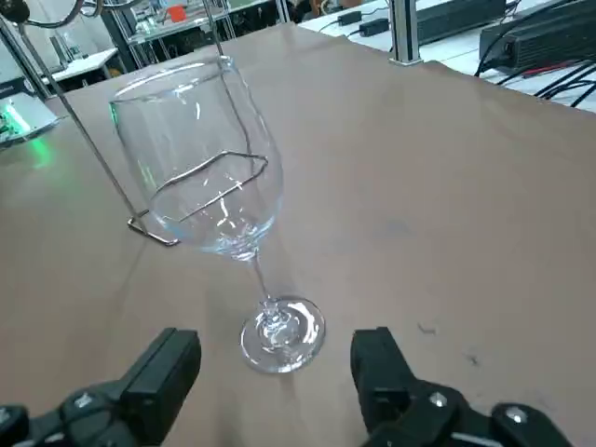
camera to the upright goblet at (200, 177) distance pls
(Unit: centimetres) 17.2
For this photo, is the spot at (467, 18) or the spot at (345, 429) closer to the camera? spot at (345, 429)
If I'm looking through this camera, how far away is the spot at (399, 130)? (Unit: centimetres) 52.3
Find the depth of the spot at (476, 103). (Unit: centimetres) 52.9
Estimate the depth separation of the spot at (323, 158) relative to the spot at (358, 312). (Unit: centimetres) 22.6
